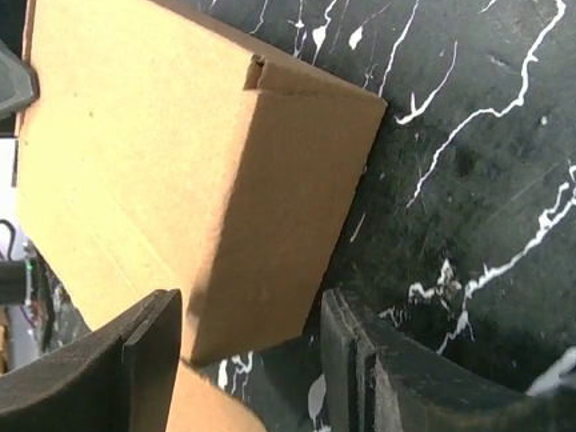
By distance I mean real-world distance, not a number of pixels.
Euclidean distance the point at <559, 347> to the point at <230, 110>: 3.8in
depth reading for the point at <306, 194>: 6.2in
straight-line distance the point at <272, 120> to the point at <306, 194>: 1.1in
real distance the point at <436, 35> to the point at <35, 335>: 28.6in
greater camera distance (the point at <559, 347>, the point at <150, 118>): the point at <150, 118>
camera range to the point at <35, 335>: 28.2in
